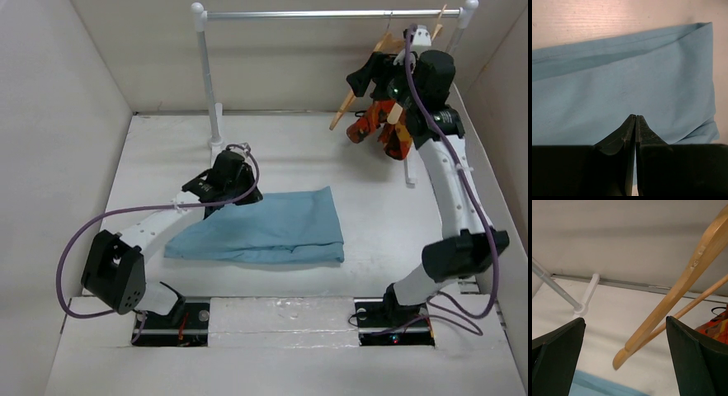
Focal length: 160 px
Q1. dist pixel (649, 63) to the fabric located at (612, 90) (cm)? Return JSON.
A1. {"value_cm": 8.0}

Q2. How far does the camera sit from the fabric located at (612, 90) (cm)? Return JSON.
A2. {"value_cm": 24.4}

Q3. Quick one: depth of pixel (649, 63) (cm)? Return JSON.
A3. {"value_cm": 27.1}

Q4. In this image, is pixel (587, 11) over 30 centimeters away from the camera? Return JSON.
A4. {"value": false}

Q5. Distance, pixel (723, 72) to pixel (538, 92) (cm)? Return JSON.
A5. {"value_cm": 39.4}

Q6. What's the distance from my viewpoint to pixel (572, 85) (cm)? Return JSON.
A6. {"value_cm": 22.2}

Q7. distance camera pixel (588, 12)
I need it in cm. Return JSON.
A7. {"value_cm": 23.3}

